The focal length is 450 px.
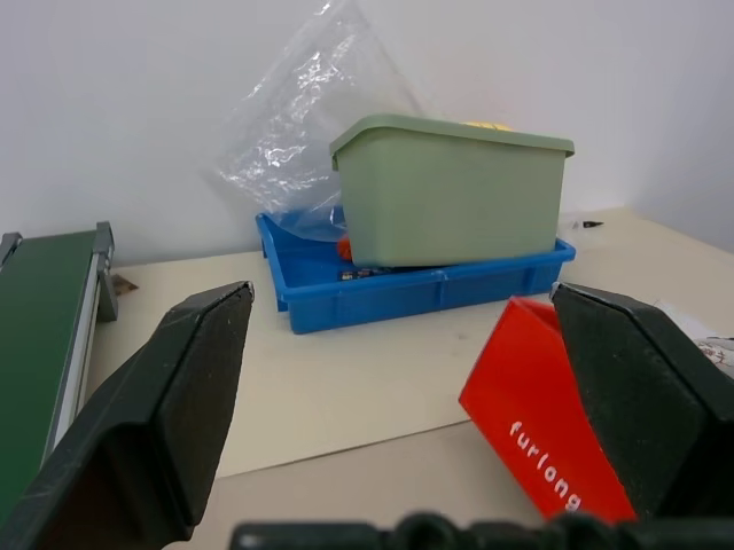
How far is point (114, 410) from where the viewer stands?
6.0 cm

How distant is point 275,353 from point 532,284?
0.31 metres

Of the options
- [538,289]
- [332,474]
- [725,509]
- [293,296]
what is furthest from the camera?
[538,289]

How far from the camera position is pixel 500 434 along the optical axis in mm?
287

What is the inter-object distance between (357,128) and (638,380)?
0.44 m

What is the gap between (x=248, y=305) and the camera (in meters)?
0.10

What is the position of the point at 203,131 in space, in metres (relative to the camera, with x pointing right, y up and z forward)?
(-0.210, 0.191, 0.589)

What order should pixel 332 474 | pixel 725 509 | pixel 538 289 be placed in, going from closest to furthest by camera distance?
pixel 725 509
pixel 332 474
pixel 538 289

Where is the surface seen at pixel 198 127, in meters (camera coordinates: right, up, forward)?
(-0.215, 0.195, 0.587)

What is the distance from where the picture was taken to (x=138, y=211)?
0.60 metres

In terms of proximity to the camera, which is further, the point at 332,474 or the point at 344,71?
the point at 344,71

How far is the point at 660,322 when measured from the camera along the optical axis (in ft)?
0.24

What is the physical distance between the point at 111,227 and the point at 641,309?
657mm

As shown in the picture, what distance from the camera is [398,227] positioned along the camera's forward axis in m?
0.48

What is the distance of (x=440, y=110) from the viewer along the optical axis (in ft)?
2.20

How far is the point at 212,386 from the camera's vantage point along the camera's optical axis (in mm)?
77

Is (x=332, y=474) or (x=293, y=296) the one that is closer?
(x=332, y=474)

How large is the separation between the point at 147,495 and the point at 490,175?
503 mm

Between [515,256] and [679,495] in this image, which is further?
[515,256]

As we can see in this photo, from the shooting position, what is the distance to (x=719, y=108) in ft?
2.68

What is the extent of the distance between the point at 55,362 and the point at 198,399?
33.4cm

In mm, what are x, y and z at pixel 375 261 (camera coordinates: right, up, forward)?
(12, 16, 485)
